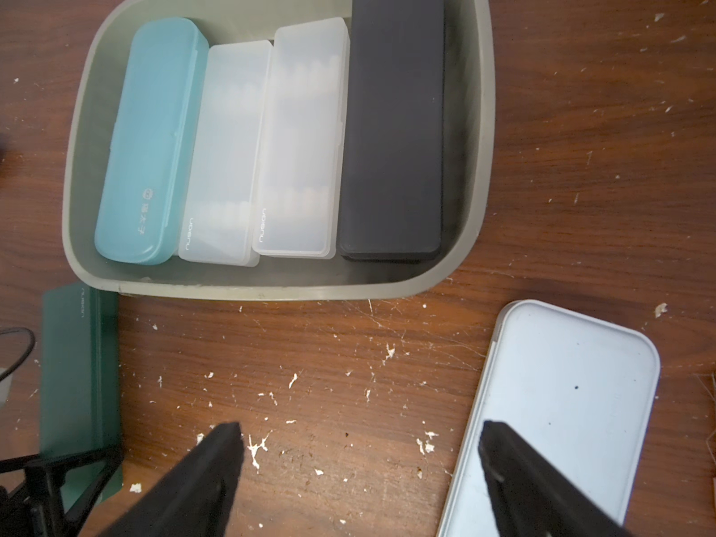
1. From the wrist camera view, how far is the black case at 389,217 from the fingertips (centimetres)?
roughly 14.6 cm
